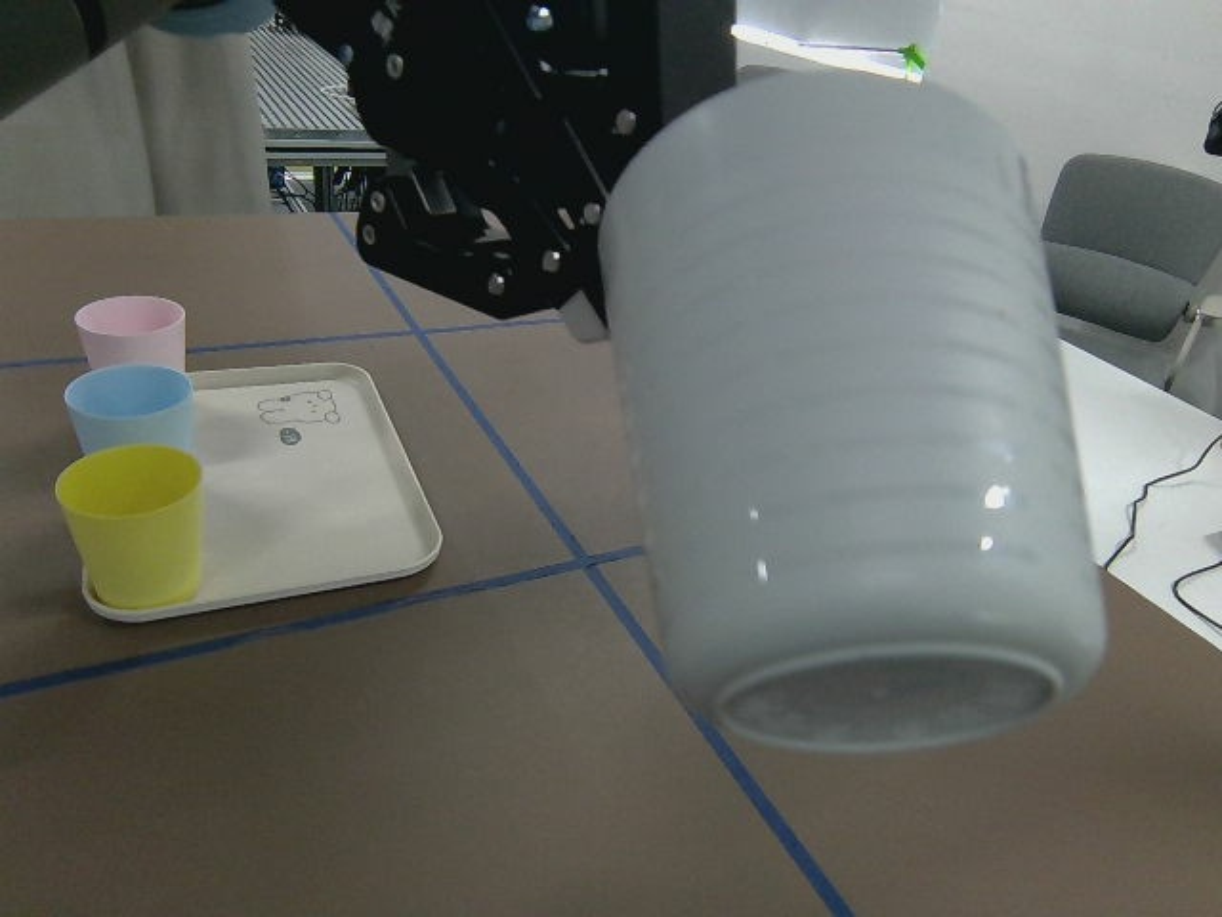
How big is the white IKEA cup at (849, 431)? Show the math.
True span ~ 12.5 cm
Edge pixels: (789, 75), (903, 748)
Span in pixels = sqrt((903 - 789)**2 + (748 - 75)**2) = 683 px
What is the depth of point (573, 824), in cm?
45.4
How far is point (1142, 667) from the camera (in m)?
0.616
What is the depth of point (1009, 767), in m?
0.524
